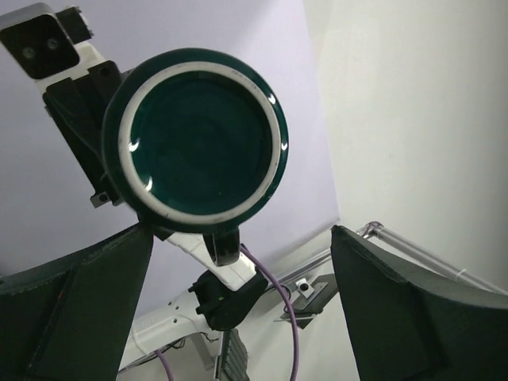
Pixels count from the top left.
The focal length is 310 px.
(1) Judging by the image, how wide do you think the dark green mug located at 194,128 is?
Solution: 8.1 centimeters.
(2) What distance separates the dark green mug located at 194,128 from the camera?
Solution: 14.4 centimeters.
